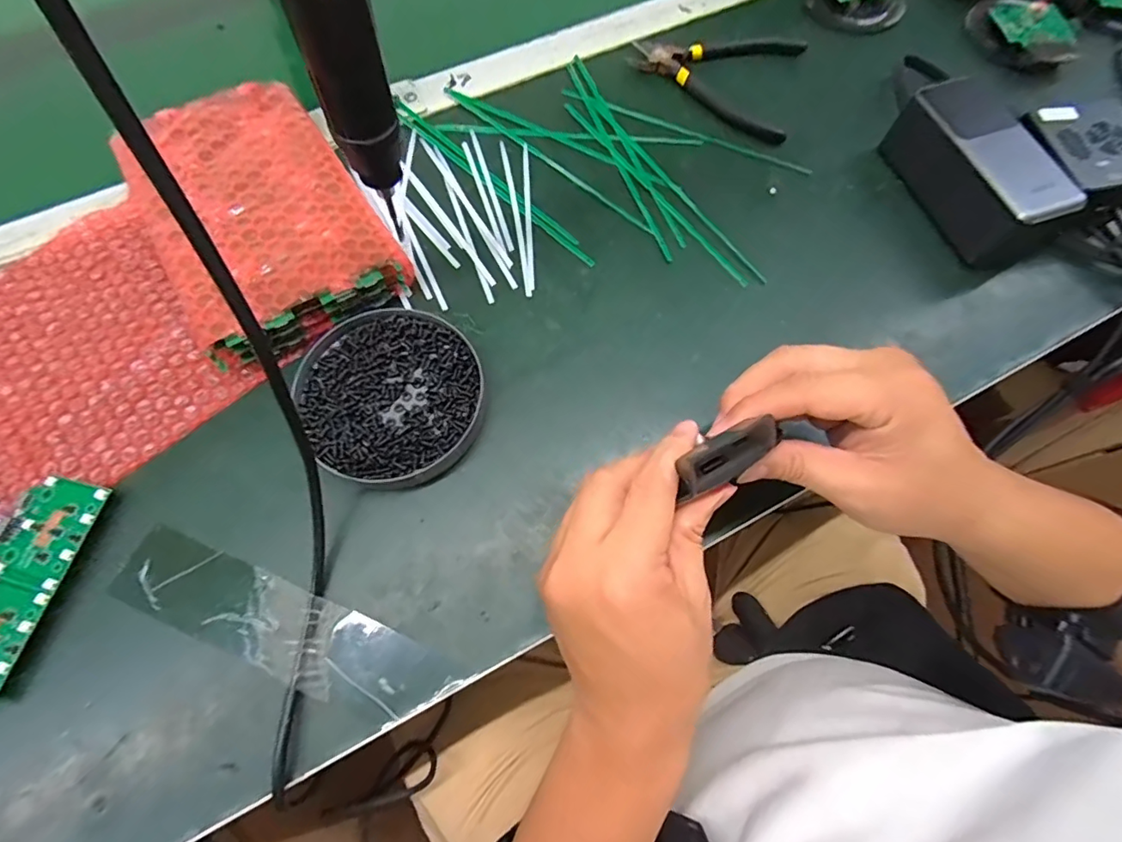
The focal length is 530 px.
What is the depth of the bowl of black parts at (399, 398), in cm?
32.8
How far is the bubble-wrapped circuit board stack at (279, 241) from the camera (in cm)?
36.6
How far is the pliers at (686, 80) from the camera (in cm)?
44.3
